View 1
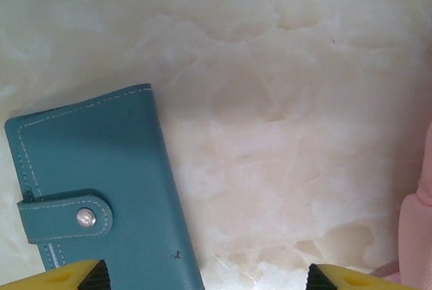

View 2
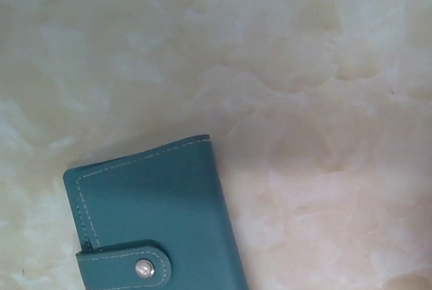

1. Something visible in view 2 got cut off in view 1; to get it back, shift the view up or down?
up
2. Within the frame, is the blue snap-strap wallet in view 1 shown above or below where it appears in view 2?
above
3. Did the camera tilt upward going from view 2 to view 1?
no
